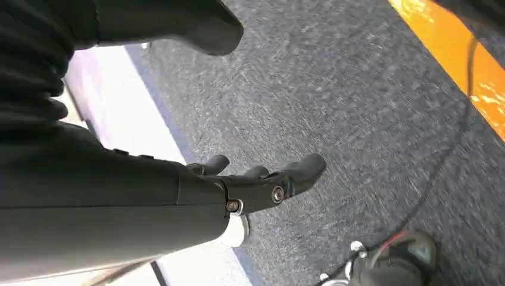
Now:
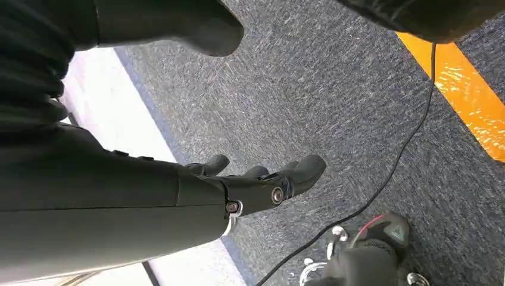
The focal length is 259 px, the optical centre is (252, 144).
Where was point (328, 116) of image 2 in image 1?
[347, 127]
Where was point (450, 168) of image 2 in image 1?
[483, 184]
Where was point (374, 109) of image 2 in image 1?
[398, 120]
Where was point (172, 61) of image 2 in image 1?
[188, 70]
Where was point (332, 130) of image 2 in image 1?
[351, 141]
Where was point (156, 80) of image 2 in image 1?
[171, 89]
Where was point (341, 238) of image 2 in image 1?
[360, 255]
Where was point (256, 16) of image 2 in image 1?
[273, 26]
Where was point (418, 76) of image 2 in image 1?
[447, 86]
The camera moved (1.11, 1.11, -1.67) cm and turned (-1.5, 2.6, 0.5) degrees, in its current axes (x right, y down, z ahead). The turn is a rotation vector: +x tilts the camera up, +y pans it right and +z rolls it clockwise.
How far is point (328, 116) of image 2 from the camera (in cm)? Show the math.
Same point in image 1: (347, 127)
Lens distortion: small
Without the rotation = (347, 127) rotated by (1.5, -2.6, -0.5) degrees = (334, 120)
Shift in x = 334 - 328 = 6 px, too small to triangulate
Depth by eye ~ 67.3 cm
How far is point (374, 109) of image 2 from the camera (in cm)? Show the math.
Same point in image 1: (398, 120)
Lens distortion: small
Without the rotation = (398, 120) rotated by (1.5, -2.6, -0.5) degrees = (383, 113)
Shift in x = 383 - 374 = 9 px, too small to triangulate
Depth by eye ~ 58.3 cm
